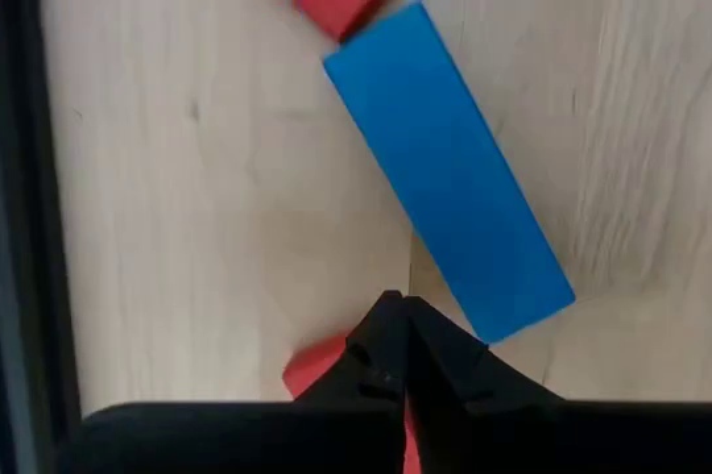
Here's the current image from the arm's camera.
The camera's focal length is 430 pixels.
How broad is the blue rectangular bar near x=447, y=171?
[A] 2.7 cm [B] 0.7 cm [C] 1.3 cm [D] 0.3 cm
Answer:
[A] 2.7 cm
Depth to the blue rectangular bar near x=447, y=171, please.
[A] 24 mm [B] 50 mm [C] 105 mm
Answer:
[C] 105 mm
